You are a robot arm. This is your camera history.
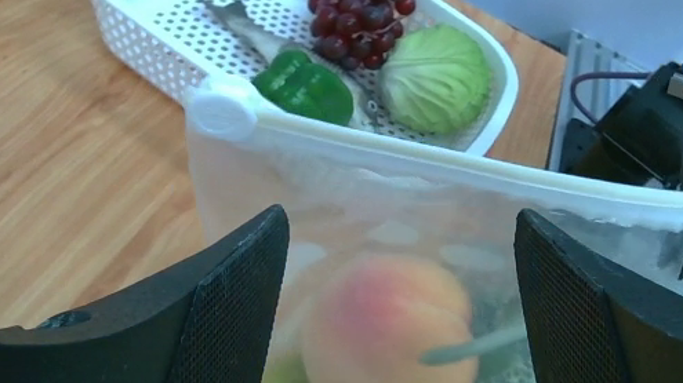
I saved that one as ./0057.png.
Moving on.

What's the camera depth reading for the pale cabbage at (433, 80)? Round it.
45cm.

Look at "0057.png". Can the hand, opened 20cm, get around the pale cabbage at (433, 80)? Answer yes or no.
Yes.

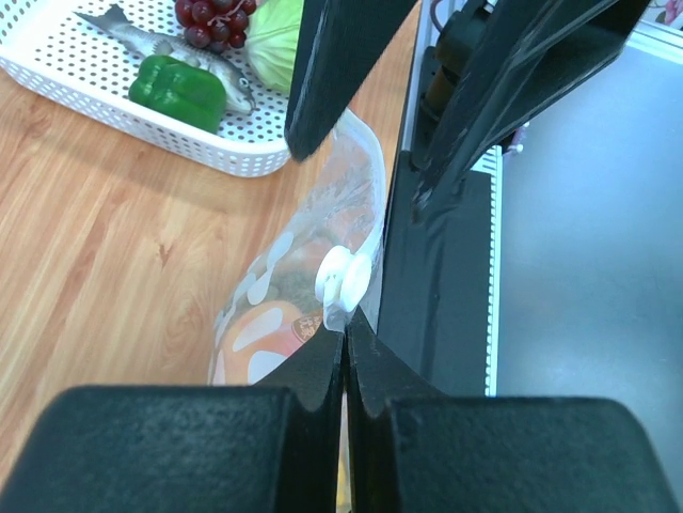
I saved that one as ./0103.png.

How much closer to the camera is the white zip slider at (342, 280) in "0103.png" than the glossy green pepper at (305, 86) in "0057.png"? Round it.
25cm.

